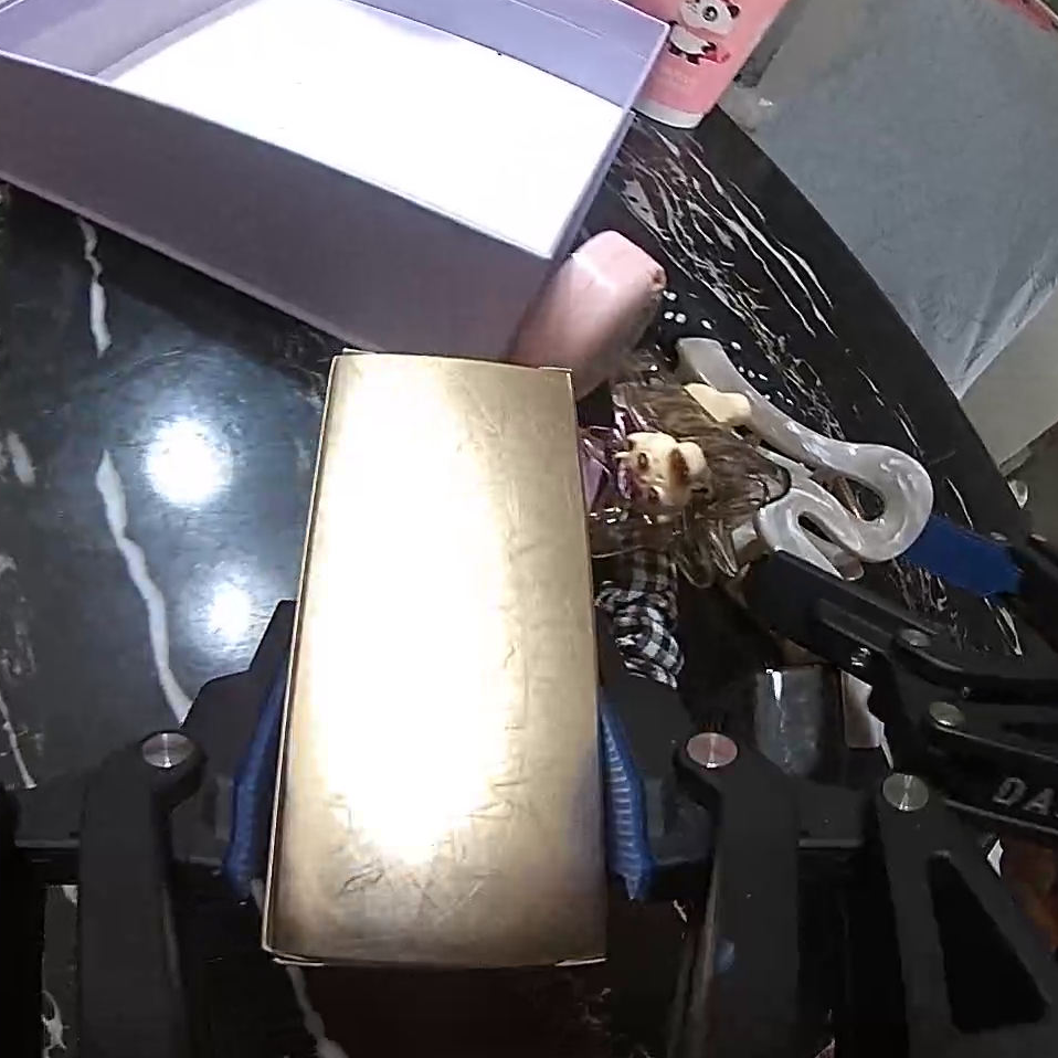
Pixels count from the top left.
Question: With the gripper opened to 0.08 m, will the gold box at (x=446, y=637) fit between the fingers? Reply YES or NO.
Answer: YES.

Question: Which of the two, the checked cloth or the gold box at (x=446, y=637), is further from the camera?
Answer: The checked cloth.

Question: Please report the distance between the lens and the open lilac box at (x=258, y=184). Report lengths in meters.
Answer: Approximately 0.163 m.

